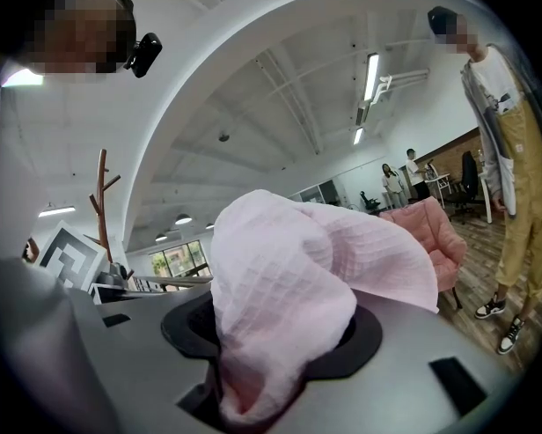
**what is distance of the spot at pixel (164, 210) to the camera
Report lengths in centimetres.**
approx. 488.5 centimetres

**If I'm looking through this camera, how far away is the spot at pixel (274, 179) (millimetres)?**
approx. 6876 millimetres

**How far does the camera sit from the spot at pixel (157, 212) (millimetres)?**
approx. 4731 millimetres

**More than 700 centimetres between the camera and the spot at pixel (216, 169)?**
nope

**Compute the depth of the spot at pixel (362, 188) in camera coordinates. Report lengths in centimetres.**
approx. 497.8 centimetres

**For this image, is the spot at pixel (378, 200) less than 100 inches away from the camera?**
nope

